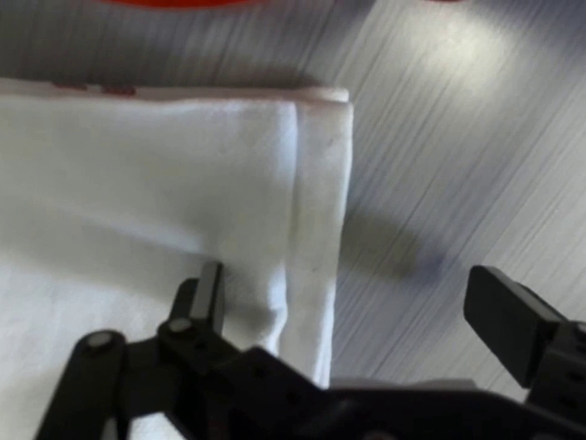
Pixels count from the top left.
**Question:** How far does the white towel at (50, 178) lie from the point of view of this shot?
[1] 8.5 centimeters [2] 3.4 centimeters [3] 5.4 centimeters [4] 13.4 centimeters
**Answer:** 4

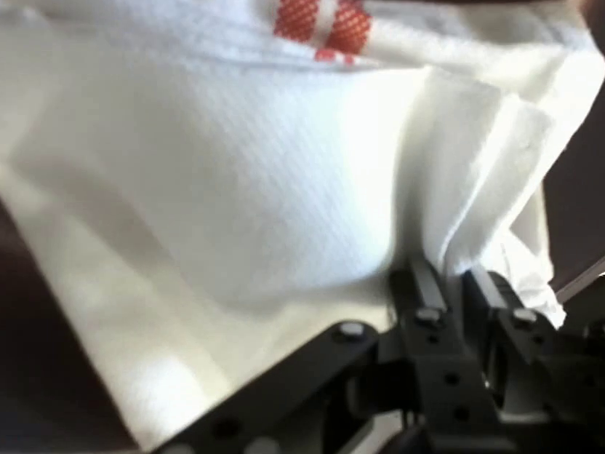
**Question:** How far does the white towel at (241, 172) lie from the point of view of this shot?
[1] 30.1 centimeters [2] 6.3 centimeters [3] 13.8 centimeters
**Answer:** 3

